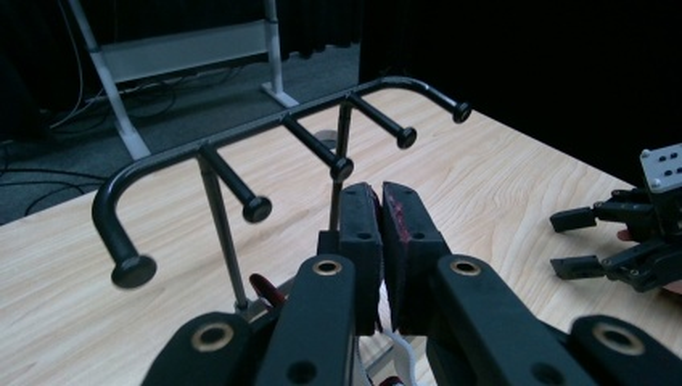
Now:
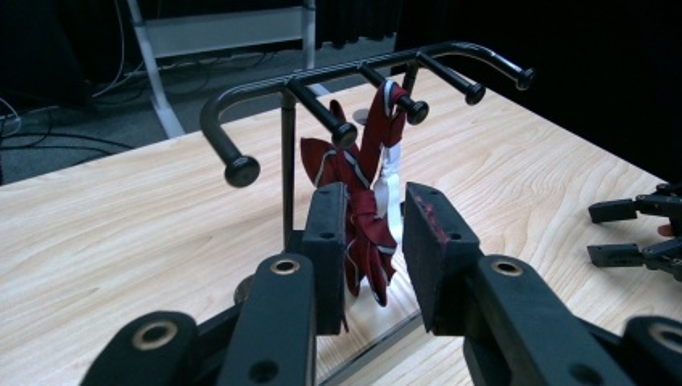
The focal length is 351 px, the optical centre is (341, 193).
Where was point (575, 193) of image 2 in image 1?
[537, 202]
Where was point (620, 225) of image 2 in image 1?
[581, 233]
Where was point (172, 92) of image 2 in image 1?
[138, 115]
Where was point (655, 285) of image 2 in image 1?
[617, 295]
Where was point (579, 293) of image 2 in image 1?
[547, 308]
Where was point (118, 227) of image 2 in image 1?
[60, 288]
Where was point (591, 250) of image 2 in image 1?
[554, 263]
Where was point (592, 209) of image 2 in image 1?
[553, 219]
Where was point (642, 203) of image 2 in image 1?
[599, 210]
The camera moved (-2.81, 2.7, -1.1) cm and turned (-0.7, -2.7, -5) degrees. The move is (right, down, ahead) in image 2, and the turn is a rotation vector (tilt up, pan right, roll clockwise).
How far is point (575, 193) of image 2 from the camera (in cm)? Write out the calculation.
In image 1: (537, 202)
Lens distortion: small
With the camera's turn undone = (537, 202) rotated by (0.7, 2.7, 5) degrees = (558, 216)
Disparity in y = 216 − 193 = 23 px
Pixels from centre = 216 − 193 = 23 px
Depth = (focal length × move down − pixels from centre × move ahead) ÷ disparity = (351 × 2.7 − 23 × (-1.1)) ÷ 23 = (947.7 − (-25.3)) ÷ 23 = 973 ÷ 23 = 42.3 cm
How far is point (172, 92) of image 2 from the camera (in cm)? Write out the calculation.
In image 1: (138, 115)
Lens distortion: small
With the camera's turn undone = (138, 115) rotated by (0.7, 2.7, 5) degrees = (166, 96)
Disparity in x = 166 − 172 = -6 px, too small to triangulate
Depth by eye ≈ 171.4 cm
